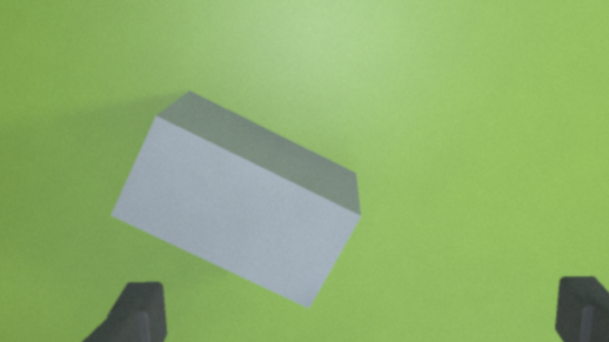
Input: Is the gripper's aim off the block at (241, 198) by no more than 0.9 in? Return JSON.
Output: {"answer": false}
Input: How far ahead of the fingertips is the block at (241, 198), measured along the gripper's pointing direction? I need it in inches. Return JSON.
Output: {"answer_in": 1.0}
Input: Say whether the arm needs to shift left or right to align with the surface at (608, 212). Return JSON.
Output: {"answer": "right"}
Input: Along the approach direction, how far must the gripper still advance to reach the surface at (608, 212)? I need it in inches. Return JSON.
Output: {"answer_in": 2.5}
